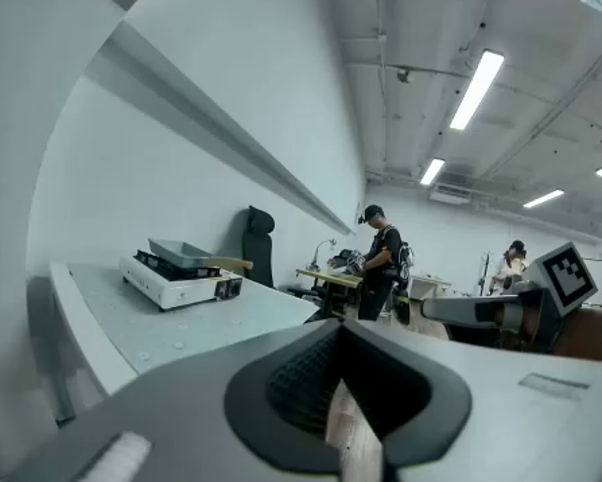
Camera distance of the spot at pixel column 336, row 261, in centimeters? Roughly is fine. About 243 cm.
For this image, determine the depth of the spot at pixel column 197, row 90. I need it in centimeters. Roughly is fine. Somewhere near 64 cm.
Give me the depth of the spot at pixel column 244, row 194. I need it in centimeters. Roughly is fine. Depth: 129 cm.
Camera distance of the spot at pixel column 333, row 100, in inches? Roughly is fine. I'd estimate 70 in.
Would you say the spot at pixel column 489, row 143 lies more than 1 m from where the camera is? yes
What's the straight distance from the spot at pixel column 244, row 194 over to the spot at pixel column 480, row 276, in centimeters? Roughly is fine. 566 cm or so.
